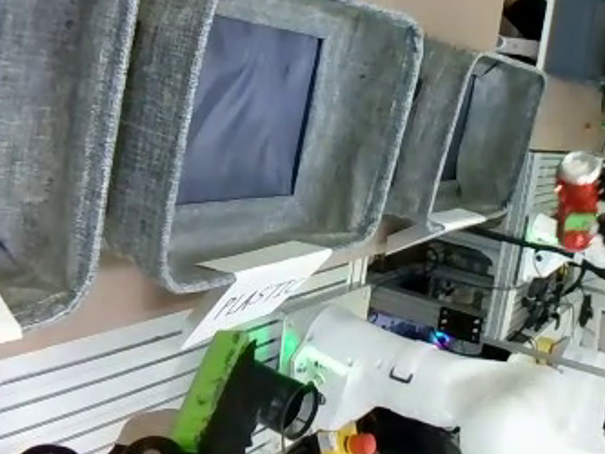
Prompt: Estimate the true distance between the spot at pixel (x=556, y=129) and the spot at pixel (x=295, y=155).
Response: 168.2 centimeters

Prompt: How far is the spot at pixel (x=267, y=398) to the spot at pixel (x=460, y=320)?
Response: 154.8 centimeters

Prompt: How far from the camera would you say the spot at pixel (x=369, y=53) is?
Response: 62.6 centimeters

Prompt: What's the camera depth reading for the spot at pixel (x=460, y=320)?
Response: 229.8 centimeters

